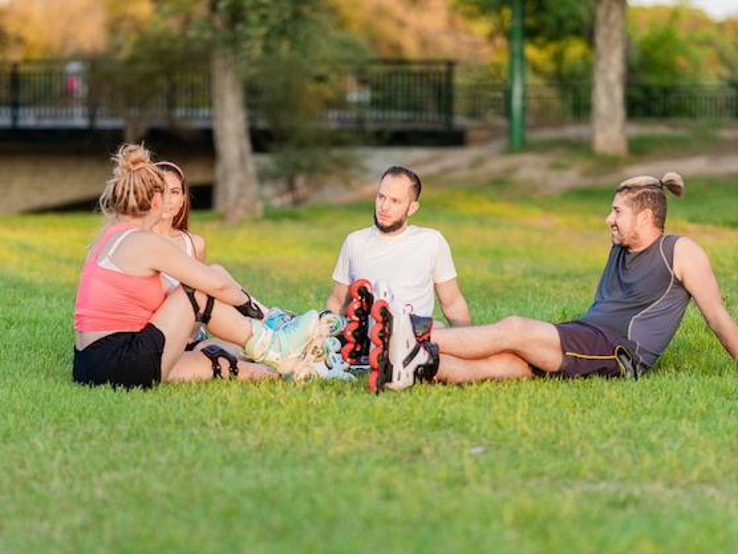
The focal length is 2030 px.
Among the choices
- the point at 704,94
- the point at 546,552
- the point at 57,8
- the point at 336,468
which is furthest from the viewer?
the point at 57,8

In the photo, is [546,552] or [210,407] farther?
[210,407]

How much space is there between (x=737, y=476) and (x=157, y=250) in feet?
12.9

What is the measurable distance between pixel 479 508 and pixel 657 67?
64.0m

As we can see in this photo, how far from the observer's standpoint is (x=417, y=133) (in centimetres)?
5129

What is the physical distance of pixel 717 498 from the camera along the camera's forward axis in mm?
7804

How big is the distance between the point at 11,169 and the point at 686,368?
45.2 meters

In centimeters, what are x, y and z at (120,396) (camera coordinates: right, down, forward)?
(-132, 63, 1076)

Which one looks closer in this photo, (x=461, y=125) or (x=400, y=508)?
(x=400, y=508)

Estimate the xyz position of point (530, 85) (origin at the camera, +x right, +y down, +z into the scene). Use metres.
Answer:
(4.72, -5.59, 59.26)

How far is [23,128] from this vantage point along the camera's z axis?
52458 millimetres

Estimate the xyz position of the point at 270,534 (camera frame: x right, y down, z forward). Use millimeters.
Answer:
(-341, 888, 6992)

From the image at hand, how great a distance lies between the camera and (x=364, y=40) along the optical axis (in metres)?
60.9

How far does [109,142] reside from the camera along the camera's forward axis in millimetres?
52698

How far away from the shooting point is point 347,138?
163ft

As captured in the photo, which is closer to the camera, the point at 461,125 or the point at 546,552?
the point at 546,552

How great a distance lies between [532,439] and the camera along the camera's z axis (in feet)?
30.4

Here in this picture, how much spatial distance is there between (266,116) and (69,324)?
35.0 metres

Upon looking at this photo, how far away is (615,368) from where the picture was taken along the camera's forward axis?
1164 centimetres

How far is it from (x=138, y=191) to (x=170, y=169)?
207cm

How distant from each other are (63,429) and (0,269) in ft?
43.0

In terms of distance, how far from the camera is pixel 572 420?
32.3ft

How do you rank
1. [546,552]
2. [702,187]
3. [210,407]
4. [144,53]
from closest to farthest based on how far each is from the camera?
[546,552] → [210,407] → [702,187] → [144,53]
